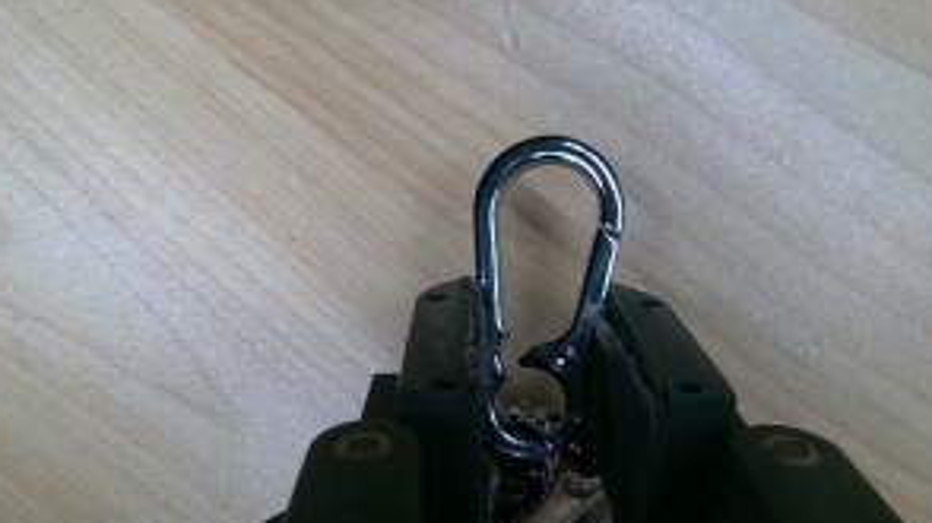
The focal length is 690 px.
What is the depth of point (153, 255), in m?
0.118
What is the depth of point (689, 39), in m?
0.116
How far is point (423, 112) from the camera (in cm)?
11.6
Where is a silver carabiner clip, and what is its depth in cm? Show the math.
Location: (559, 356)
Opposite edges: (548, 137), (548, 454)
Size in pixels = 454 - 137 = 317 px
Real size: about 4.3 cm
Depth = focal length * real size / size in pixels = 690 * 4.3 / 317 = 9.4 cm
